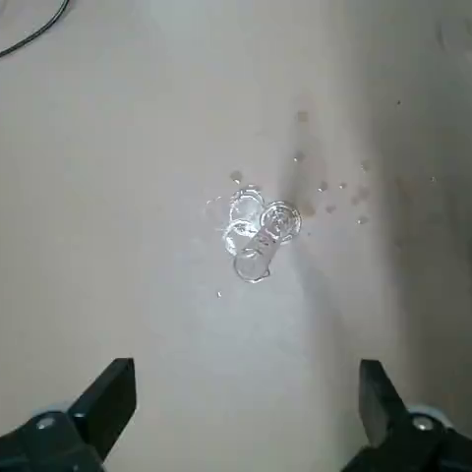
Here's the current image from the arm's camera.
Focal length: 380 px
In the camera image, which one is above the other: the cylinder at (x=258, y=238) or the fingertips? the cylinder at (x=258, y=238)
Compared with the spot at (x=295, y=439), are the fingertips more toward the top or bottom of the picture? top
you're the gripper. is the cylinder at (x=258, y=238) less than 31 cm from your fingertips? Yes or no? no
